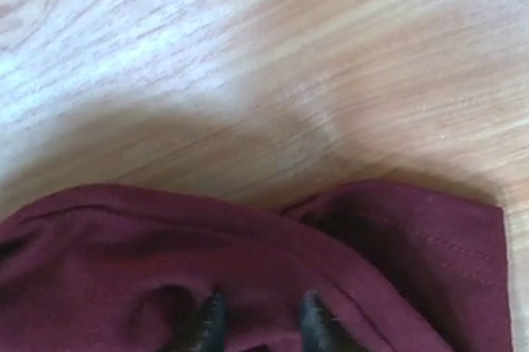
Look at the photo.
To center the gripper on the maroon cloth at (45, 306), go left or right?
Looks like left.
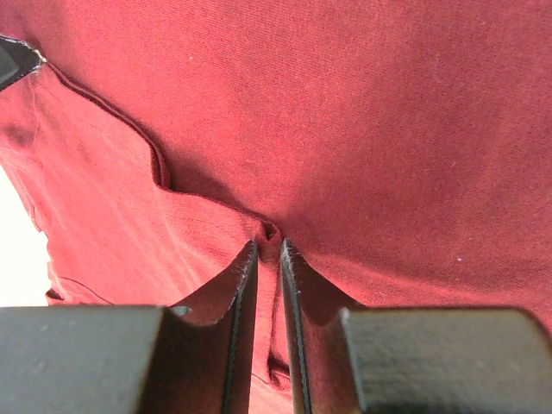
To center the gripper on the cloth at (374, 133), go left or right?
Looks like right.
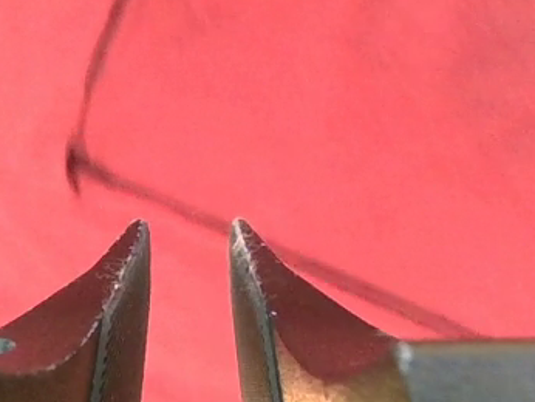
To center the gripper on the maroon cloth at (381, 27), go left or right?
Looks like right.
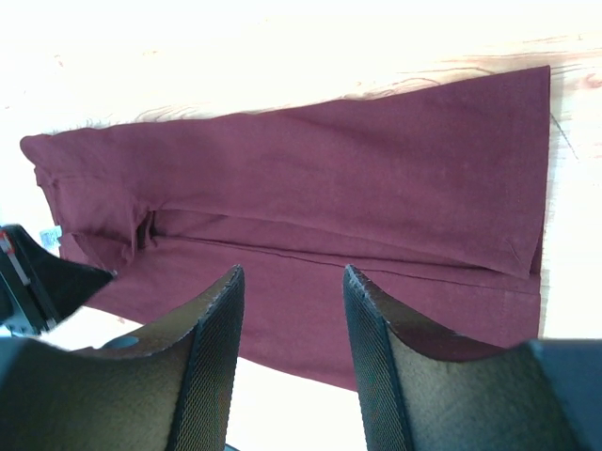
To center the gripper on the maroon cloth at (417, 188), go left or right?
Looks like right.
